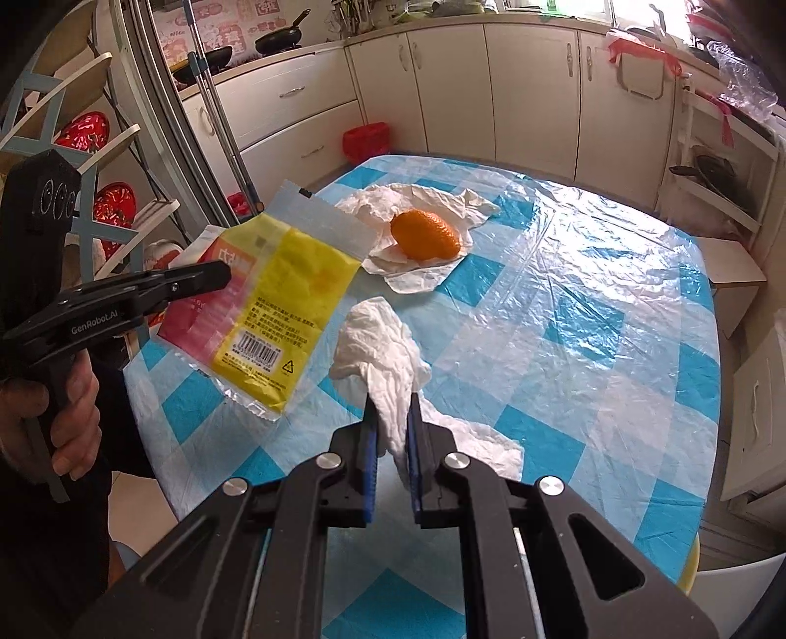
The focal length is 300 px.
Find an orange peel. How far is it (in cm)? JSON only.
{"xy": [426, 235], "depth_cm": 24.1}
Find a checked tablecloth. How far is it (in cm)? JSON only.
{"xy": [564, 442], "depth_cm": 14.1}
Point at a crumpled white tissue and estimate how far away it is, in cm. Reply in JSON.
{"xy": [378, 344], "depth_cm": 11.6}
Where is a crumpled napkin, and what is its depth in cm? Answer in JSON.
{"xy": [418, 280], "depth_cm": 23.4}
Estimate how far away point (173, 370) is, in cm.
22.9
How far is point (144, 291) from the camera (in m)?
0.11
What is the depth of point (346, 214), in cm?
18.1
